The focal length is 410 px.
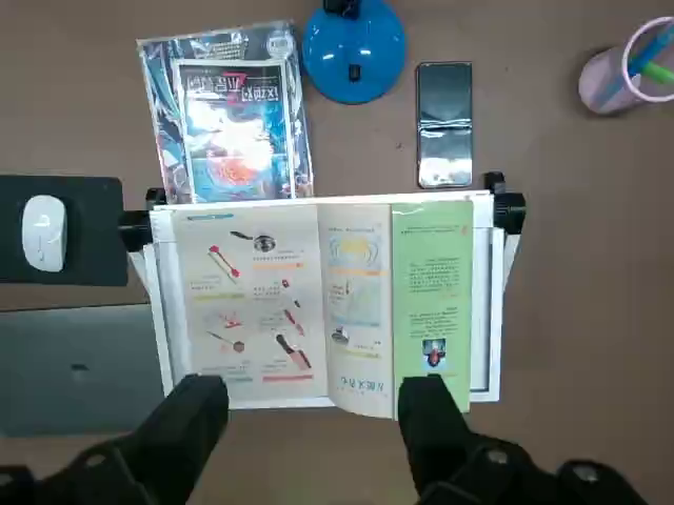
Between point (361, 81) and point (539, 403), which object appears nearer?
point (361, 81)

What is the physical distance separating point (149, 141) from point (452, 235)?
439mm

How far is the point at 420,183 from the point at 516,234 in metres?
0.16

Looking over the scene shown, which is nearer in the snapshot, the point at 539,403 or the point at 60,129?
the point at 60,129

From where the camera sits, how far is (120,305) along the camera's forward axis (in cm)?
61.1

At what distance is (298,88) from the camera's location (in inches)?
21.66

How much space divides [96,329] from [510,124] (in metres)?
0.68

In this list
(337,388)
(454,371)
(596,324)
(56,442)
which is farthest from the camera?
(56,442)

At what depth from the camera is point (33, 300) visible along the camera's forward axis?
0.62 meters

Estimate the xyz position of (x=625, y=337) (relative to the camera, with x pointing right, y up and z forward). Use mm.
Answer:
(432, -122, 612)

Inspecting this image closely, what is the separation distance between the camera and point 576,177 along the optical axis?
57.1cm

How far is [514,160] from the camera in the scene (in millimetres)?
569

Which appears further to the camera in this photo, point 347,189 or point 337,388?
point 347,189

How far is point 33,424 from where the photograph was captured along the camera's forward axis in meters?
0.65

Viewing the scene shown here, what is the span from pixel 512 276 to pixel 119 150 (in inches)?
23.48

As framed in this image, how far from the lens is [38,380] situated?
0.63 m

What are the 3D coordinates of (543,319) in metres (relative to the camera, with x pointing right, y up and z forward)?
(0.306, -0.094, 0.610)

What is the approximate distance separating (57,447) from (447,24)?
34.59 inches

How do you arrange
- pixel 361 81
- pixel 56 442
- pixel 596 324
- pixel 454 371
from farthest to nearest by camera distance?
pixel 56 442 → pixel 596 324 → pixel 361 81 → pixel 454 371

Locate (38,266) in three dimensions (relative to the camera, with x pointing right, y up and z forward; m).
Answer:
(-0.443, -0.015, 0.593)

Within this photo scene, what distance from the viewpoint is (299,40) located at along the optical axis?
0.55 metres

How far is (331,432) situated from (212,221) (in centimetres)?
39.8

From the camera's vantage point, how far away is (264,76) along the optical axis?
0.54m
